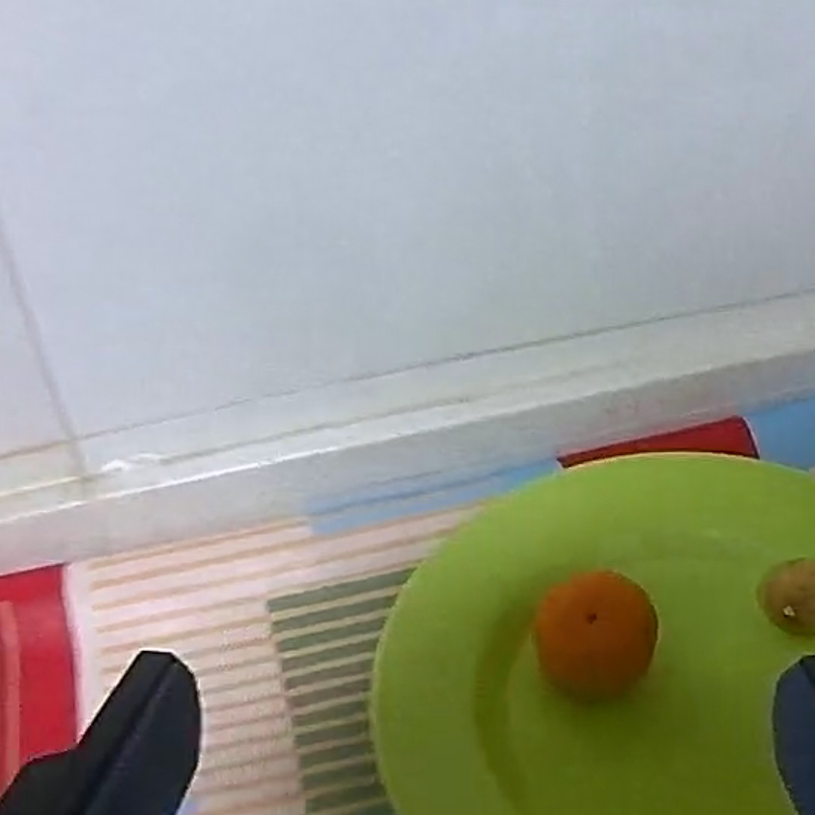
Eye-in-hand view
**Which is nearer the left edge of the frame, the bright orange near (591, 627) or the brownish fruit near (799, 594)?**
The bright orange.

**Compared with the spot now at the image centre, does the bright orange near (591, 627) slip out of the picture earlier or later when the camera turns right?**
Later.

